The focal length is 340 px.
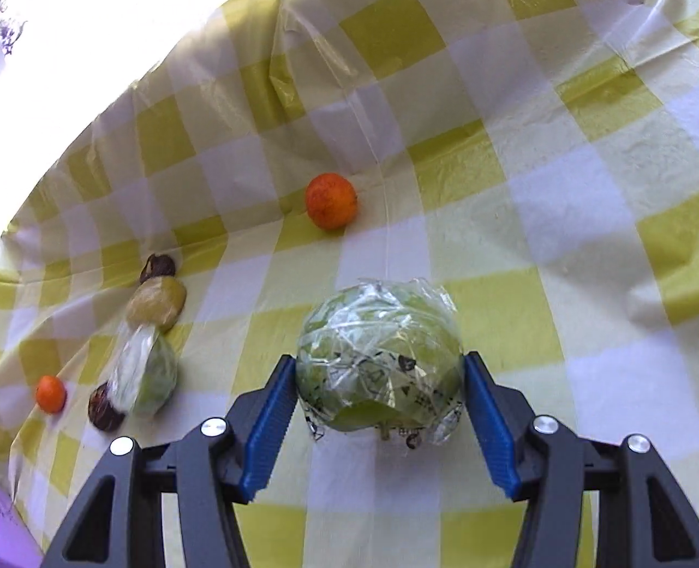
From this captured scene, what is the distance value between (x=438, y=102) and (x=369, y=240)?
10.7cm

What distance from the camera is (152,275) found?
0.269 meters

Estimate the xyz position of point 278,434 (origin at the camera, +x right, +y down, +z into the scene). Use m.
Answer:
(-0.022, 0.045, 0.092)

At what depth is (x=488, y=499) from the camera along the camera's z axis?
9.7 cm

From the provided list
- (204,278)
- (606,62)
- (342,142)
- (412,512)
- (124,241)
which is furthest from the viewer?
(124,241)

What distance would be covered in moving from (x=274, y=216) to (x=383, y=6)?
7.31 inches

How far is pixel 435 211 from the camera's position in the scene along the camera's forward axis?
0.203 m

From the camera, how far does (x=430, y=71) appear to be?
0.191 metres

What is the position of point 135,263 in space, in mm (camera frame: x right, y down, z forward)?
(-228, -21, 305)

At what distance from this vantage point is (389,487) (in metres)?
0.115

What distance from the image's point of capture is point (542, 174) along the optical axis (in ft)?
0.525

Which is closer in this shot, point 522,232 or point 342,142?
point 522,232

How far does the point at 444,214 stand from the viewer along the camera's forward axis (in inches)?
7.79

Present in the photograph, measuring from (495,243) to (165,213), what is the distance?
27.6 centimetres

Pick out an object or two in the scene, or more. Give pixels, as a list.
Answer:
- film-wrapped green fruit (379,357)

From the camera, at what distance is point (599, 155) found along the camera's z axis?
0.441 ft

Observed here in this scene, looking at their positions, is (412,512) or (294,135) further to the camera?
(294,135)
